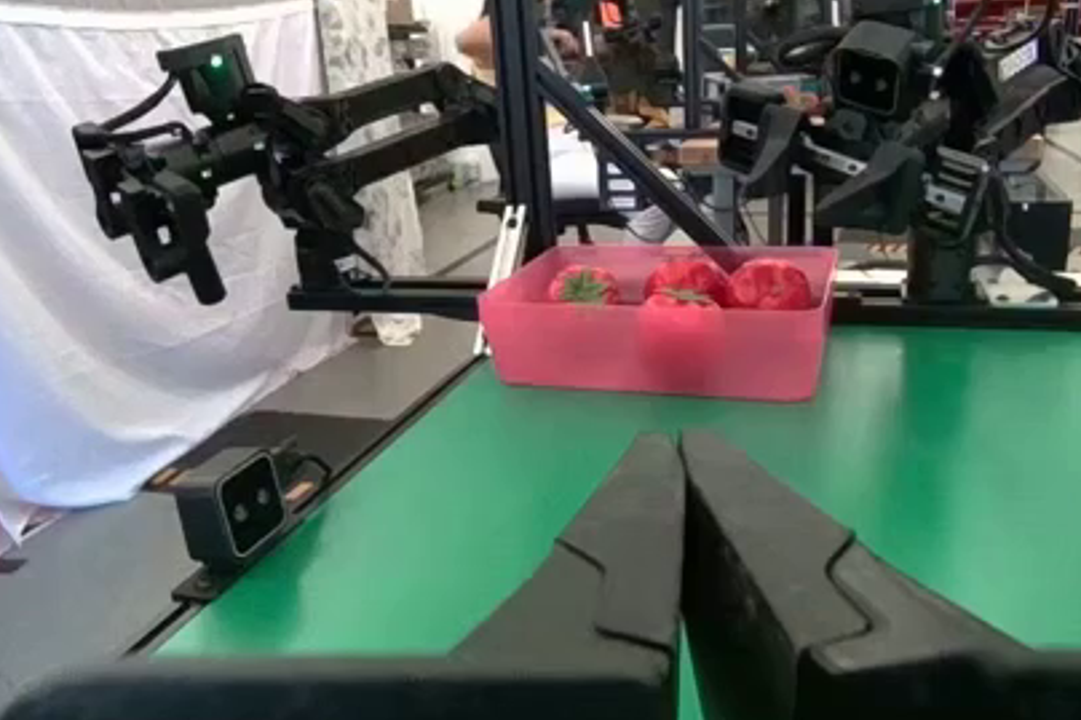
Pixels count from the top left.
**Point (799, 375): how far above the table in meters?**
0.021m

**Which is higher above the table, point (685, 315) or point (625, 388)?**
point (685, 315)

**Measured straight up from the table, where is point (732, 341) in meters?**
0.043m

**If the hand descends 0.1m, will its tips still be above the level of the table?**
yes

